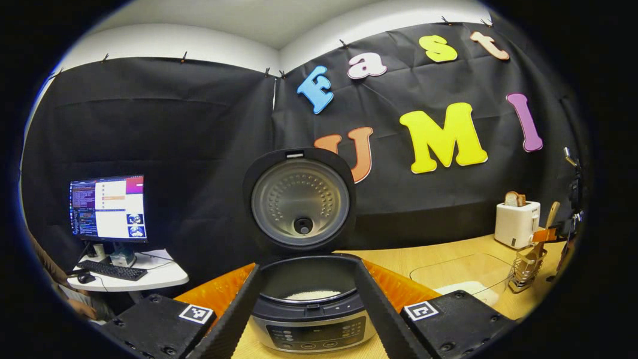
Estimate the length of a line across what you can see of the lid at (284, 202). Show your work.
True span ≈ 20.0 cm
Edges: (246, 206), (354, 196)
Apparent span = √((354 - 246)² + (206 - 196)²) = 108 px
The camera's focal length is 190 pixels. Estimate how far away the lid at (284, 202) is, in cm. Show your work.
Depth = focal length × true span / apparent span = 190 × 20.0 / 108 = 35.2 cm
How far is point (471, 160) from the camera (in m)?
0.517
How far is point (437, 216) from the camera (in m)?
0.609
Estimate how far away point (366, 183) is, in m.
0.782
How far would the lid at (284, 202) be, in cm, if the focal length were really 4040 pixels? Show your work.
Depth = focal length × true span / apparent span = 4040 × 20.0 / 108 = 748.1 cm
